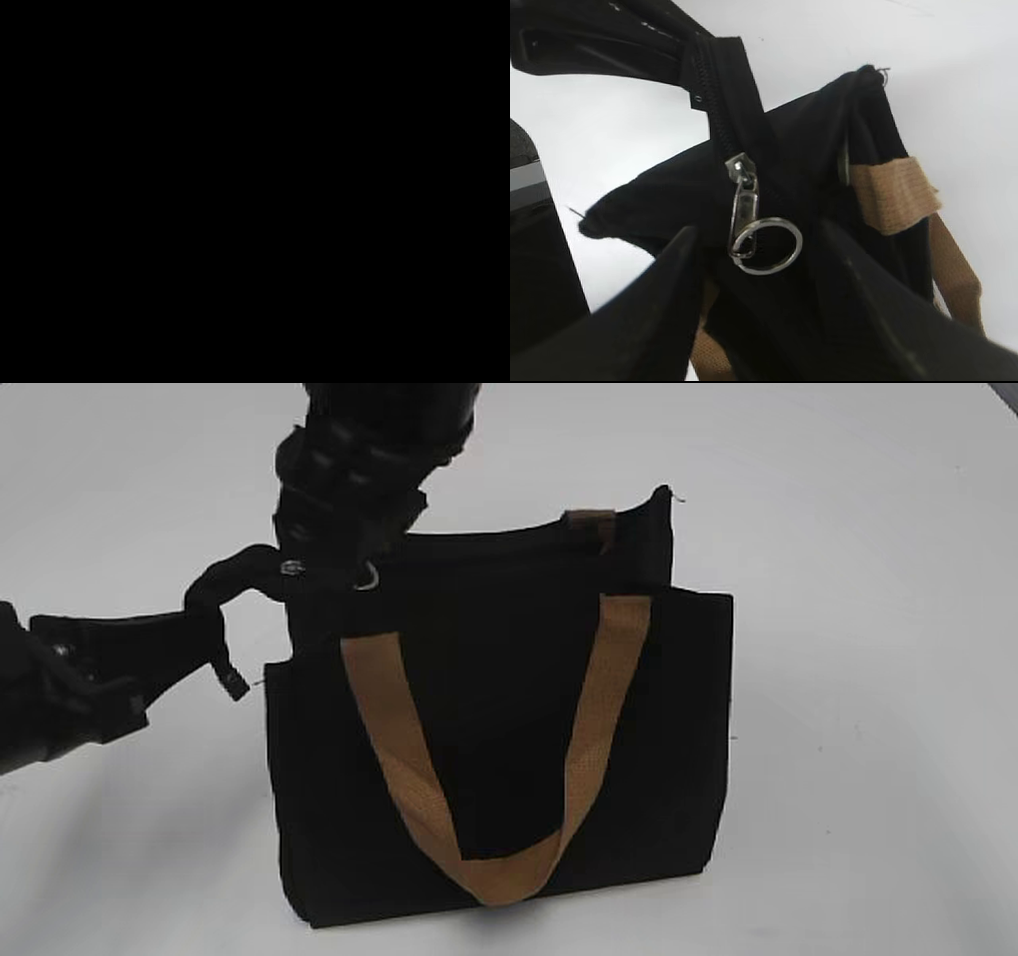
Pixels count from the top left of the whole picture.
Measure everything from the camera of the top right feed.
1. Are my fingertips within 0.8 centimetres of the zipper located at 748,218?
No.
